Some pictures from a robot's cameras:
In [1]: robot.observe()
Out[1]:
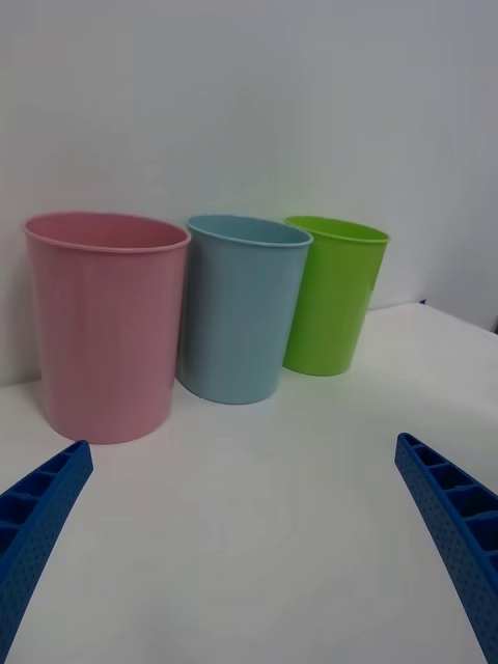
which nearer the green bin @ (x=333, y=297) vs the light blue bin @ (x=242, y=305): The light blue bin.
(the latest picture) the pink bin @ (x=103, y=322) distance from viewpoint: 39 centimeters.
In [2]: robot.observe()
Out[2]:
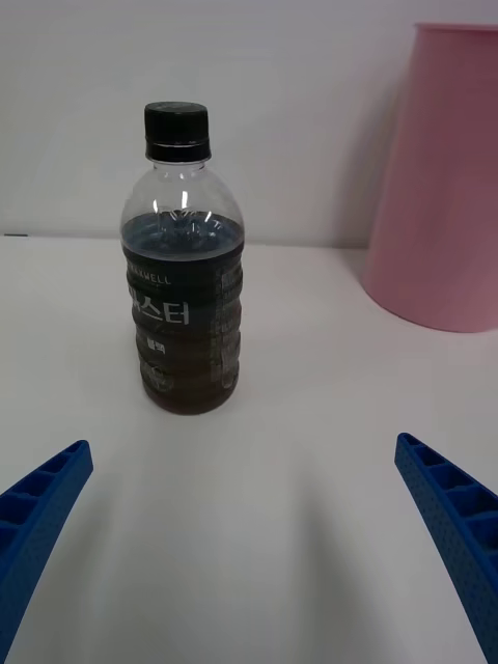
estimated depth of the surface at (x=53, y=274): 43 centimeters.
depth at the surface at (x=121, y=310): 38 centimeters.
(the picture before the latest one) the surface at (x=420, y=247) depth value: 96 centimeters.
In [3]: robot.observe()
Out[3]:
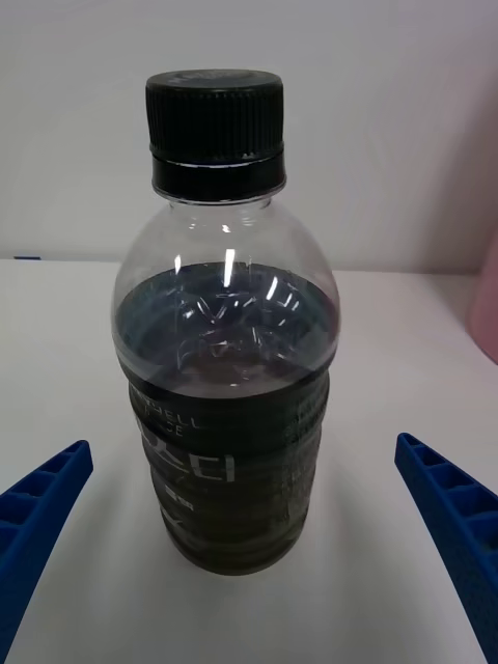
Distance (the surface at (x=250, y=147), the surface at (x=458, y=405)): 24 centimeters.
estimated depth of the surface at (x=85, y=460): 15 centimeters.
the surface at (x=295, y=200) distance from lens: 36 centimeters.
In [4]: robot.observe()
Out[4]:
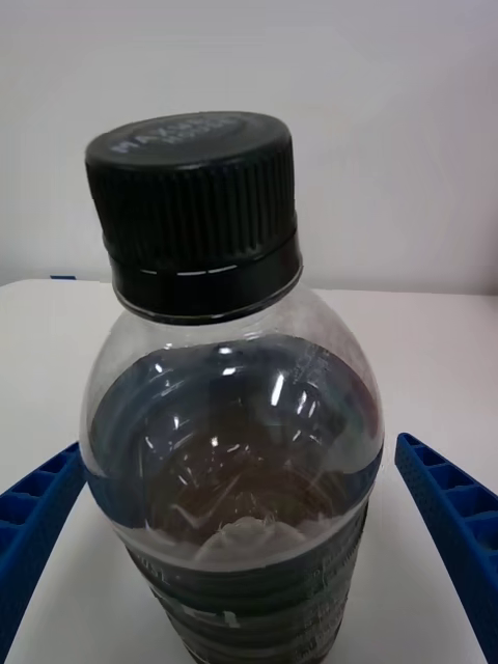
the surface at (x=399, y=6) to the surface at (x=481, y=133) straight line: 9 centimeters.
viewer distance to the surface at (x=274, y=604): 9 centimeters.
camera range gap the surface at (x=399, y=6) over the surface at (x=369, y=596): 6 centimeters.
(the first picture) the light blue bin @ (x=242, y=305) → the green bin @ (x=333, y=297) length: 18 centimeters.
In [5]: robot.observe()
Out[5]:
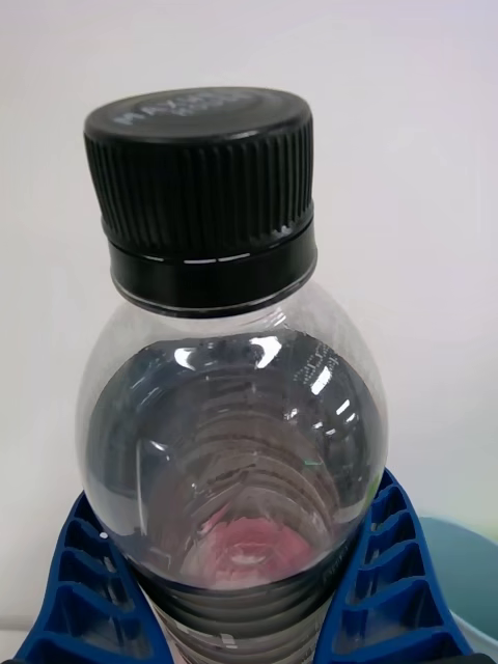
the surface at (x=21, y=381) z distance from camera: 37 centimeters.
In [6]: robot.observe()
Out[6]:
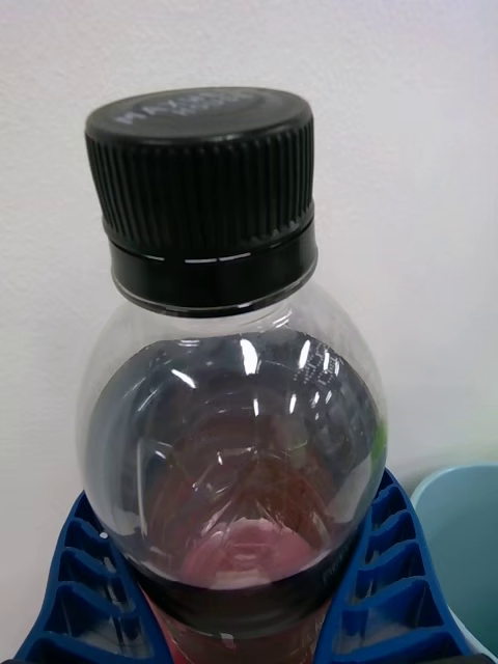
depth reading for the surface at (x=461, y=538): 30 centimeters.
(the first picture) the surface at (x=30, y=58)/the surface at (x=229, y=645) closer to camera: The surface at (x=229, y=645).
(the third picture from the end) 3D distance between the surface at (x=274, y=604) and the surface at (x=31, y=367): 28 centimeters.
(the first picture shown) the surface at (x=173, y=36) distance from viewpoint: 46 centimeters.
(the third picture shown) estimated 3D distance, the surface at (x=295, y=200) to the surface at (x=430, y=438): 22 centimeters.
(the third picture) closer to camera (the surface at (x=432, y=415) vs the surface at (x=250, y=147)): The surface at (x=250, y=147).
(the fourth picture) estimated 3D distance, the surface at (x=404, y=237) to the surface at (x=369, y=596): 25 centimeters.
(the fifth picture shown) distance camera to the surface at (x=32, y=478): 40 centimeters.
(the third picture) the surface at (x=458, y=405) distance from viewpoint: 26 centimeters.
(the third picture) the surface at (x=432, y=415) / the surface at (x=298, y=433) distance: 17 centimeters.
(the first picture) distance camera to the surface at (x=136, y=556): 33 centimeters.
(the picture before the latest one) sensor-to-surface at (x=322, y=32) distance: 33 centimeters.
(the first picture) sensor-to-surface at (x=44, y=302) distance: 39 centimeters.
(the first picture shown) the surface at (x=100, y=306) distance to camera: 38 centimeters.
